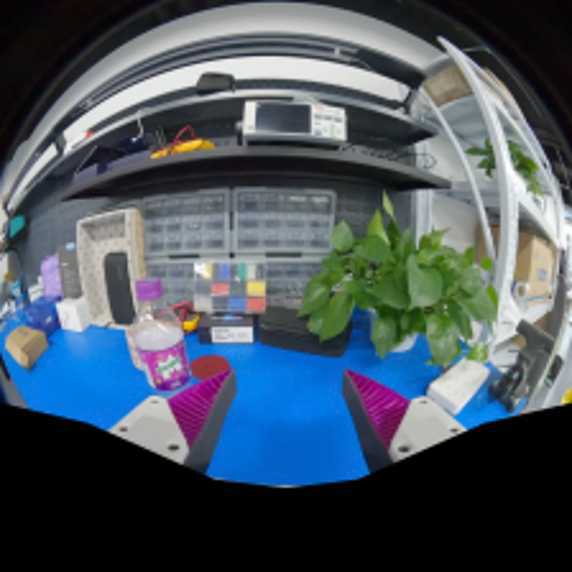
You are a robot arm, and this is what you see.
**Question:** Please verify whether the lens is less than 22 centimetres from point 231,348.
**Answer:** no

**Question:** When you look at this photo, can you tell me which of the two, point 195,338 or the bare blue tabletop @ 282,384, is positioned farther away from the camera that took it? Tell me briefly.
**Answer:** point 195,338

